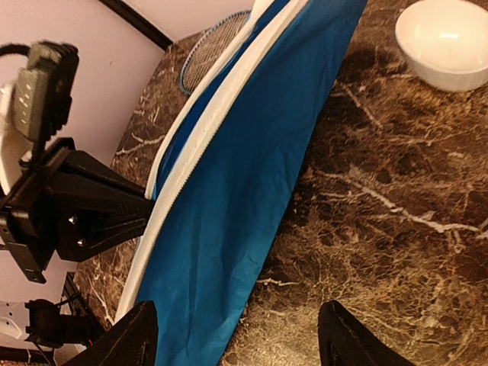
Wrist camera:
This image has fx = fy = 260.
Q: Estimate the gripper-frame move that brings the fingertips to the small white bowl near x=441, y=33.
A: Right: 225 mm, then up: 153 mm, then forward: 186 mm.
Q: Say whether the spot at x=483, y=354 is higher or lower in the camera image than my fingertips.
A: Lower.
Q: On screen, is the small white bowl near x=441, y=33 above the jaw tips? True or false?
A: True.
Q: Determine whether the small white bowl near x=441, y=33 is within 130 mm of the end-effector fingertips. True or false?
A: False.
